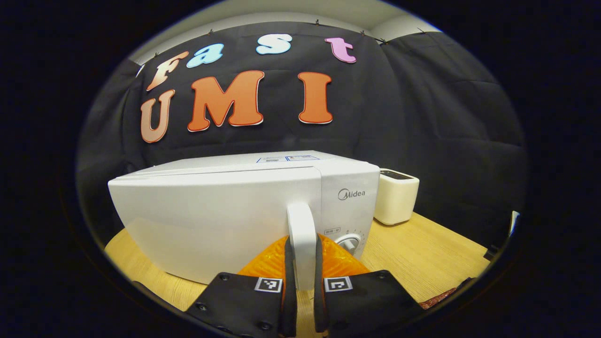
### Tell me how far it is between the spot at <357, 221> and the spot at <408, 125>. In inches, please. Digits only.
35.8

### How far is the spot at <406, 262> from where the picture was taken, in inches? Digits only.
7.6

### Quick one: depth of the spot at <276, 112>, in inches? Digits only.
23.7

